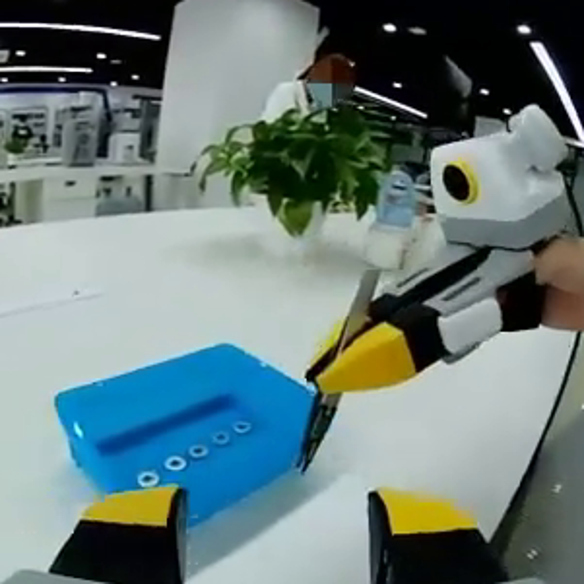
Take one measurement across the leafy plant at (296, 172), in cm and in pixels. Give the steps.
Real size ≈ 32.3 cm
Edge pixels: (232, 191), (383, 147)
Apparent size = √((383 − 232)² + (191 − 147)²) = 157 px
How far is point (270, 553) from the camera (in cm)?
21.5
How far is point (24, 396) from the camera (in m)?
0.316
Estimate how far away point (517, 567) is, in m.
0.197
